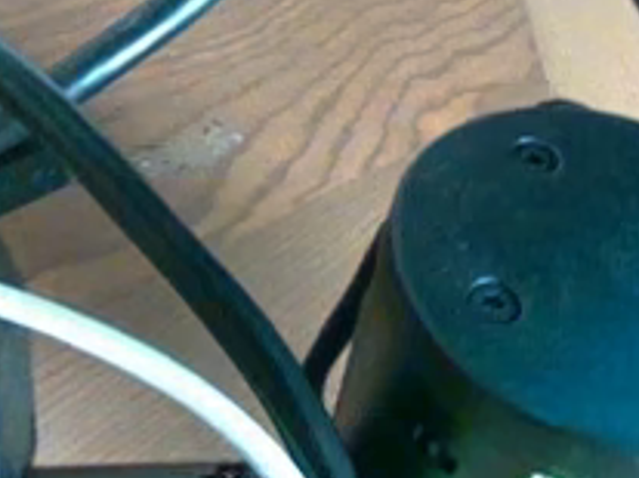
**How far off is point (625,149) from whoever took this picture (inches)?**
About 5.2 in.

**How far off is point (560,180) from whoever took this picture (inches)?**
About 4.9 in.

**How far off is point (20,189) from whoever took this picture (inches)?**
About 5.2 in.

